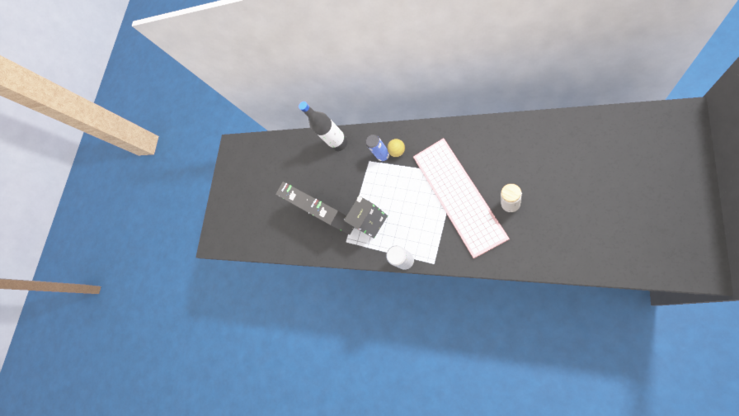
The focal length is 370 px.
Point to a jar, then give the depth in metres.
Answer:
(510, 197), 1.114 metres

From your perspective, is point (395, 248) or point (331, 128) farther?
point (331, 128)

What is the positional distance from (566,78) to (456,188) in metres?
0.622

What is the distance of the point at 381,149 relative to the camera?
4.456 feet

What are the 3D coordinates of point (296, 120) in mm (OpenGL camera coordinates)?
(-389, 464, -1975)

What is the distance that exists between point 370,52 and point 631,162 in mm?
942

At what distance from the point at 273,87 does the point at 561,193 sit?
1.258 metres

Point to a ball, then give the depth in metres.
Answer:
[396,148], 1.366 metres

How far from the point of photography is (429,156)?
1.362 m

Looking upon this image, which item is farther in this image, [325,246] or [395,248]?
[325,246]

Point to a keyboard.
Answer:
(460, 199)

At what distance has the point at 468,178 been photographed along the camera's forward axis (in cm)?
129.3

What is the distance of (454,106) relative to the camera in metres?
1.680

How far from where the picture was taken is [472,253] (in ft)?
4.009

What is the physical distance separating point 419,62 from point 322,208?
2.183 feet

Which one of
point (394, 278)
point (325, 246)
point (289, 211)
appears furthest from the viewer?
point (394, 278)

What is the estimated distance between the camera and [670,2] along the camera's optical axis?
3.399ft

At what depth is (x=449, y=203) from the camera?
1.290 metres

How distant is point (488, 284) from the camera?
178.3 cm

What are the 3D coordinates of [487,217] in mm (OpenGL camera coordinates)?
(394, -32, -1233)
